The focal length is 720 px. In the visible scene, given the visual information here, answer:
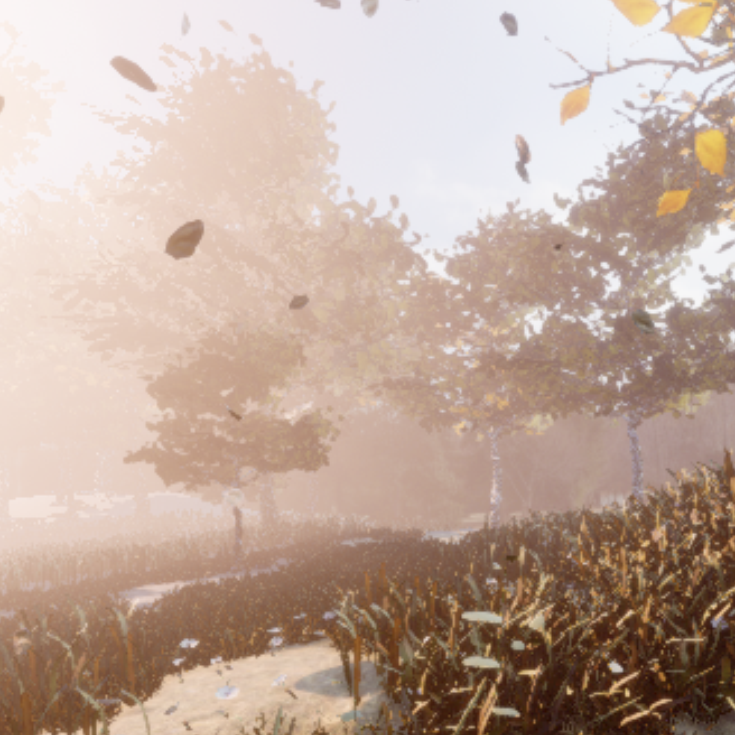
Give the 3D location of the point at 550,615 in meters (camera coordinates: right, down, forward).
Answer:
(2.72, 3.69, 10.01)

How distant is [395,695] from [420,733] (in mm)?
1331

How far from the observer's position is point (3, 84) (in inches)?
2262

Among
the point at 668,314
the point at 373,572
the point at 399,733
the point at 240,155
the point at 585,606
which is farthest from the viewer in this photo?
the point at 240,155

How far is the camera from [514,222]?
158ft

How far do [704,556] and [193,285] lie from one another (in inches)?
1291

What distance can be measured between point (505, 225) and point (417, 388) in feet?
43.3

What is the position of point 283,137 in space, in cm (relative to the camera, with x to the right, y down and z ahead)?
(-425, -1265, 4370)

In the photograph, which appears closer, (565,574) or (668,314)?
(565,574)

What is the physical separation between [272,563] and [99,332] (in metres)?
16.2

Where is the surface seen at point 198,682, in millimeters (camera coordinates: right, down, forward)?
(-2417, 4663, 10661)

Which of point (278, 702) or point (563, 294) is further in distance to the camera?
point (563, 294)

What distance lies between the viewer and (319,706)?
8797 mm

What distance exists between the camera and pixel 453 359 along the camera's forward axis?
46.2m

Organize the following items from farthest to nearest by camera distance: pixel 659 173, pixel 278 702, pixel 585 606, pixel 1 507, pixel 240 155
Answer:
pixel 1 507, pixel 240 155, pixel 659 173, pixel 585 606, pixel 278 702

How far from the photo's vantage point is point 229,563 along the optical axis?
27384 mm

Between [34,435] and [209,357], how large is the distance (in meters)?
54.1

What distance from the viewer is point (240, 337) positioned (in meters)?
29.0

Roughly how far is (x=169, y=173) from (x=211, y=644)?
35935mm

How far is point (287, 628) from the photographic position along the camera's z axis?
12720 mm

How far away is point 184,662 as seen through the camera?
38.3 feet

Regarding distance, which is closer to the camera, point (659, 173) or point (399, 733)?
point (399, 733)

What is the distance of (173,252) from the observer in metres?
4.96
